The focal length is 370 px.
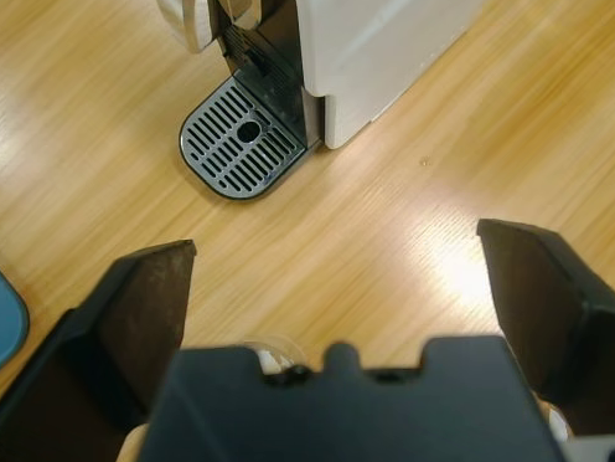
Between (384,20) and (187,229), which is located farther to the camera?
(187,229)

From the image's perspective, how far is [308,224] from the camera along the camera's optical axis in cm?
31.2

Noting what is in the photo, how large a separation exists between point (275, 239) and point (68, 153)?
187 mm

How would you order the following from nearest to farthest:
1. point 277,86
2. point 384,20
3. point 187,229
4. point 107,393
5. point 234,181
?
1. point 107,393
2. point 384,20
3. point 277,86
4. point 234,181
5. point 187,229

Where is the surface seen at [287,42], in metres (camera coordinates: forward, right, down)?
(0.186, -0.009, -0.089)

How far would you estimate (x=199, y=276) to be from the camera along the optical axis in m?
0.308

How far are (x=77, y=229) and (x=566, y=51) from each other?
1.481 ft

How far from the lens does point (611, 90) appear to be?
32.4 cm

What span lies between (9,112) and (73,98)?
0.185ft

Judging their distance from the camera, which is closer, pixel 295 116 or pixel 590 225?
pixel 295 116

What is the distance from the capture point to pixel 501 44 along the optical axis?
0.335m

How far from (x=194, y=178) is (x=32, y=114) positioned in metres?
0.147

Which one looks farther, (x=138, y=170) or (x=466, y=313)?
(x=138, y=170)

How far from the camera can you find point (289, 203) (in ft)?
1.037

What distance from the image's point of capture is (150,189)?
321 millimetres

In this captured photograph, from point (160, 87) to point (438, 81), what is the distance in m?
0.239

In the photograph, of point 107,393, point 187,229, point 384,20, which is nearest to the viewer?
point 107,393

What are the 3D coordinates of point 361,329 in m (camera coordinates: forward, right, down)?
(0.296, 0.045, 0.081)

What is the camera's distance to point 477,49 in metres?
0.334

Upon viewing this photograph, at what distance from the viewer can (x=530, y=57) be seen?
33.2 centimetres

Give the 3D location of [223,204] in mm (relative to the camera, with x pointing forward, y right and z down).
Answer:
(318, -70, -22)

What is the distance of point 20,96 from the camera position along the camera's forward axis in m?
0.338

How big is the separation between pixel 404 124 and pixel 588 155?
0.164 meters
